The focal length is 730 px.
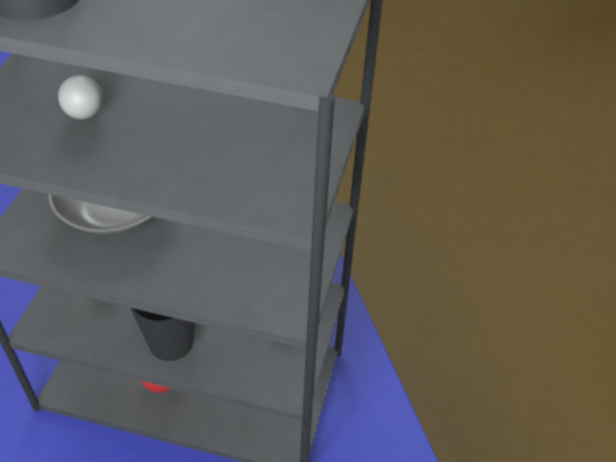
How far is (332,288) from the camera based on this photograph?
1.00 meters

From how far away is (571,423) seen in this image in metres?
1.87

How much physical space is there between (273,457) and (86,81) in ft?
1.83

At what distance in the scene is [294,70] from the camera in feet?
1.78

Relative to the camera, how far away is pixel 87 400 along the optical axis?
1042 mm

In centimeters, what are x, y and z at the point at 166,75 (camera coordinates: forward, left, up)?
(54.5, 10.5, 11.6)

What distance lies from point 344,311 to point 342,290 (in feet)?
0.17

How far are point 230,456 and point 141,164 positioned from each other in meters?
0.48

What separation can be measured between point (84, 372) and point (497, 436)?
3.784ft

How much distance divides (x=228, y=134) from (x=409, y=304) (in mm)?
1464

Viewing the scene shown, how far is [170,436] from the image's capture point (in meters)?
1.01

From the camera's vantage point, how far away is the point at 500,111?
2.74 meters

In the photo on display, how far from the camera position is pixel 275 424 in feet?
3.36

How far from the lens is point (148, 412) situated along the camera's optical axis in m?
1.03

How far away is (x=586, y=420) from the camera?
1.88 meters

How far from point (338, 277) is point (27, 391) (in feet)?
1.67

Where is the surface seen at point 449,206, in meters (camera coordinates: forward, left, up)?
(2.389, -0.462, 0.080)

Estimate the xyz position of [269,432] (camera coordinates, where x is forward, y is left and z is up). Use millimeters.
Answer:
(1017, 54, -281)
